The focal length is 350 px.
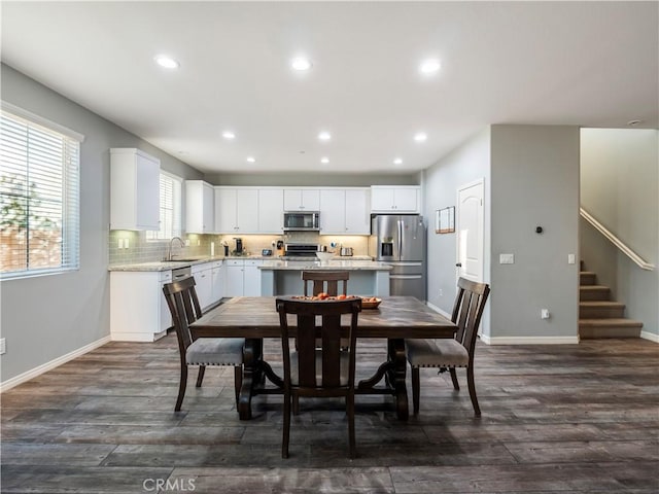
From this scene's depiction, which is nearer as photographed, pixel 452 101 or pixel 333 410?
pixel 333 410

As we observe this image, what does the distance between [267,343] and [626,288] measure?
16.1 ft

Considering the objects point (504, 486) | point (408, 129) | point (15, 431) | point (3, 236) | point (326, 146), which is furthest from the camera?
point (326, 146)

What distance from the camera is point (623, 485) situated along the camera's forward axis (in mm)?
1765

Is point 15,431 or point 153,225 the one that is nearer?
point 15,431

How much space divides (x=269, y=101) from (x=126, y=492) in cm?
322

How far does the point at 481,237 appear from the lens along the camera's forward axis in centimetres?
437

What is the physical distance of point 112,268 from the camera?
4.12 meters

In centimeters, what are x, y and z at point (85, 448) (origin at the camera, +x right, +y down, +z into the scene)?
(-144, 119, 205)

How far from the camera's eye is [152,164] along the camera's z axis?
15.2 ft

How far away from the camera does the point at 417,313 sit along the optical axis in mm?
2559

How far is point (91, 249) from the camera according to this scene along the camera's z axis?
3797 mm

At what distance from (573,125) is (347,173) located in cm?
408

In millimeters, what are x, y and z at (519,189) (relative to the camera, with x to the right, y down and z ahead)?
(2293, -690, 4176)

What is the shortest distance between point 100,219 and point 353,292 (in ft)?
10.8

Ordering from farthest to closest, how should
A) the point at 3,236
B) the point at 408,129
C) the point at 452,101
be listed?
the point at 408,129, the point at 452,101, the point at 3,236

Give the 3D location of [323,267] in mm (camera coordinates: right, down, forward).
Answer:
(-76, 271, 4668)

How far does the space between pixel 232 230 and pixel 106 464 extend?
553 centimetres

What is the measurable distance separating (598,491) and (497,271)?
2727 mm

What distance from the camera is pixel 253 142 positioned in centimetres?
497

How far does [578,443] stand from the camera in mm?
2129

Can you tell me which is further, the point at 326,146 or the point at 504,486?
the point at 326,146

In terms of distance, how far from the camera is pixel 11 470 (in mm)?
1834
